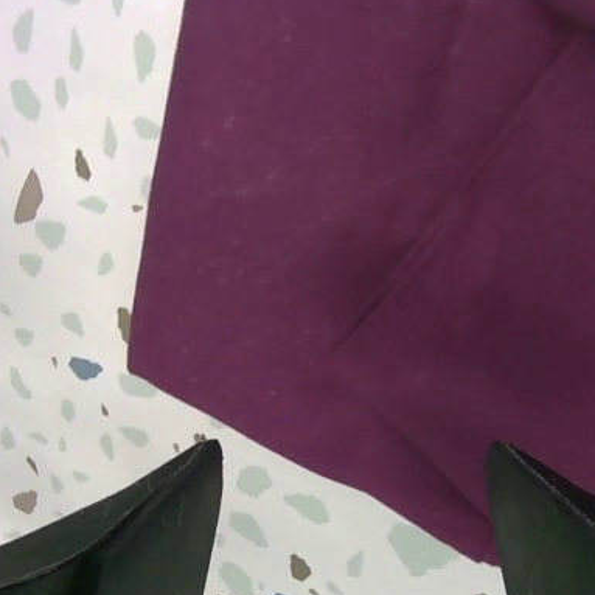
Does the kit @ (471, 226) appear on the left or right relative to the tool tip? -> Easy: right.
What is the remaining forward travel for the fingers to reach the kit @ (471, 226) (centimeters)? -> 6.7cm or so.
